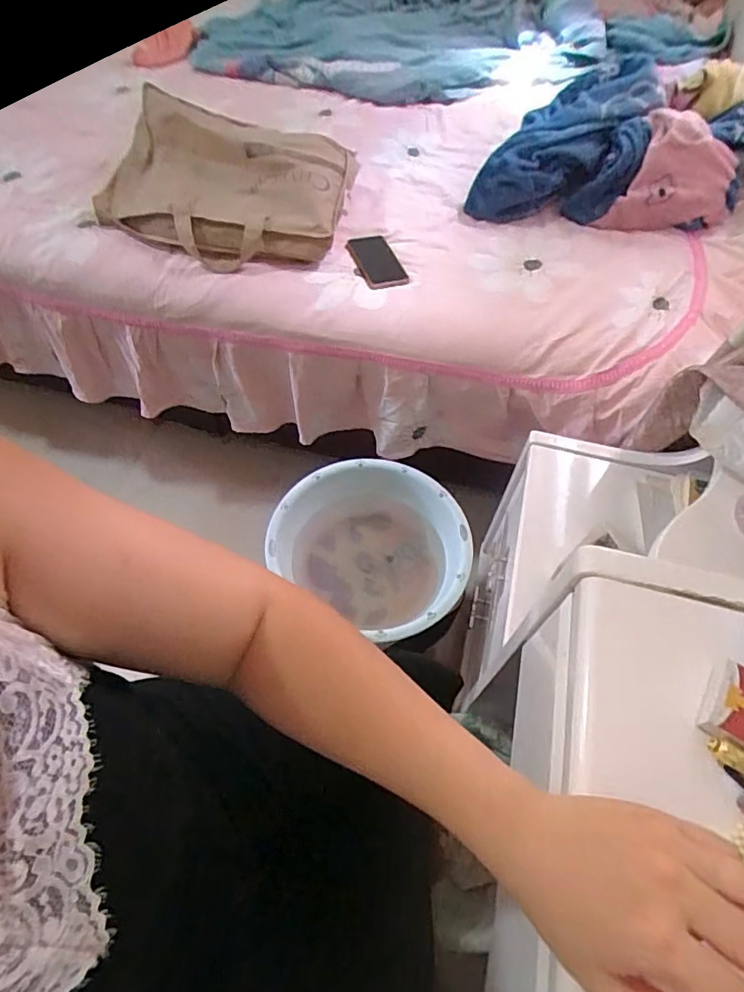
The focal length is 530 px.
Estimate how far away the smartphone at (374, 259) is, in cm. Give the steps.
Edge pixels: (359, 237), (390, 287)
Physical size parallel to the image plane ≈ 11.3 cm
Apparent size = √((390 - 359)² + (287 - 237)²) = 59 px
Distance = focal length · physical size / apparent size = 530 · 11.3 / 59 = 101.5 cm
